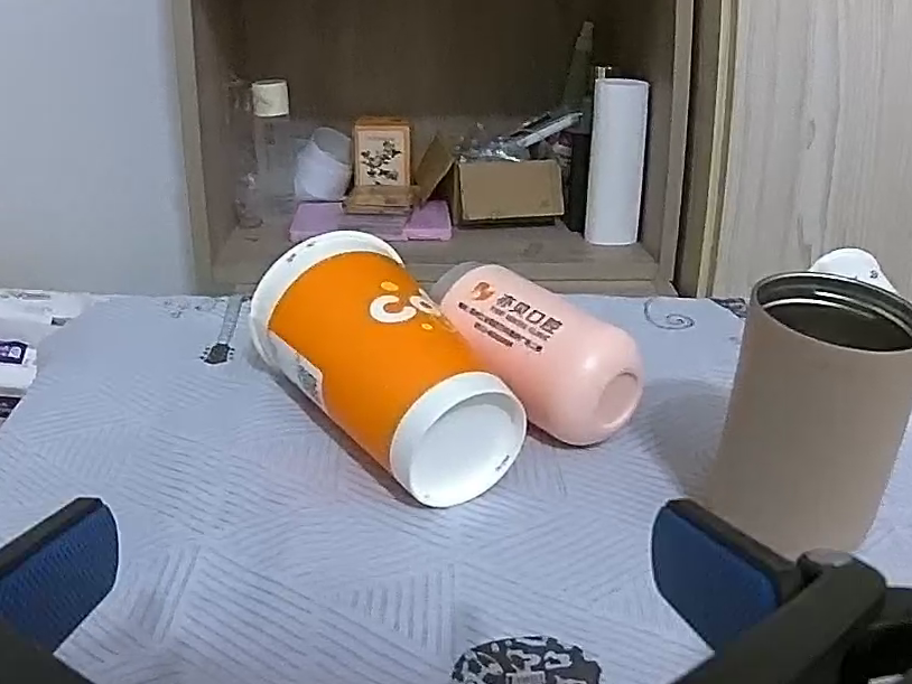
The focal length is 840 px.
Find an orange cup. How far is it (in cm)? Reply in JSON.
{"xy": [343, 320], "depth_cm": 36.8}
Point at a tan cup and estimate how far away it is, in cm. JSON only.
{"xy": [835, 350], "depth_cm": 25.0}
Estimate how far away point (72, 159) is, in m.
1.142
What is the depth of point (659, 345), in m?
0.474
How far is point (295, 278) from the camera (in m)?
0.396
